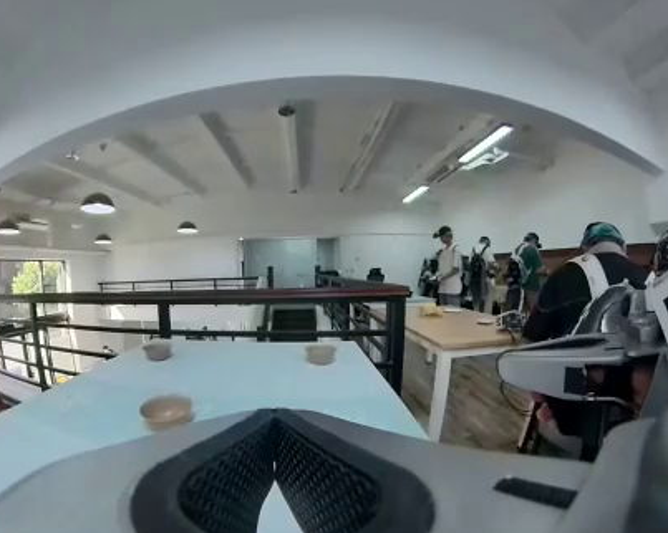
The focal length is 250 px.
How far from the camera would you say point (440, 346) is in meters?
1.159

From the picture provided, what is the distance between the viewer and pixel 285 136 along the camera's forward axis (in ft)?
13.957

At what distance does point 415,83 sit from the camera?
1321 mm

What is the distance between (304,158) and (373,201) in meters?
2.011

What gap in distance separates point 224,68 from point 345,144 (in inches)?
158.34

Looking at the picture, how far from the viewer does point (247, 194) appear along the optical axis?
5.834 m

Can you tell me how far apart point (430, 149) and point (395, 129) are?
3.626 ft

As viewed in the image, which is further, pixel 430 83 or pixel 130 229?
pixel 130 229

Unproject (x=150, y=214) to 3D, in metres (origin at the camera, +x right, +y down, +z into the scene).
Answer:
(-4.583, -1.453, 5.243)

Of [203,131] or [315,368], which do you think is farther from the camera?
[203,131]

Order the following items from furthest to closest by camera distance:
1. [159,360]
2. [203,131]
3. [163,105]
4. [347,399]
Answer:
[203,131], [163,105], [159,360], [347,399]

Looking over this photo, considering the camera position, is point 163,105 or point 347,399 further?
point 163,105

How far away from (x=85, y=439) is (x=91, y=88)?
2177mm

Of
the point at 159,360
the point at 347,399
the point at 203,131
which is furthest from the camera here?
the point at 203,131

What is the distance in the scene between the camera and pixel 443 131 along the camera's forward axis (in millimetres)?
4219

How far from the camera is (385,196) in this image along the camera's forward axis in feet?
20.849

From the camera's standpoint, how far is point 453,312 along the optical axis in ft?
6.651

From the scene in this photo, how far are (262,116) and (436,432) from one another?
467.4 centimetres

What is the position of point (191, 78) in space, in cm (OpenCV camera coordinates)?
(-76.2, -114.2, 114.1)

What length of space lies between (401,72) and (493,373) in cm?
289.5

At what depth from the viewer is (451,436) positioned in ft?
4.910

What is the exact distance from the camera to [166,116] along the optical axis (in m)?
1.265

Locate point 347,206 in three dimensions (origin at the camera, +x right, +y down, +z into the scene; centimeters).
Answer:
(34.3, -147.1, 617.6)
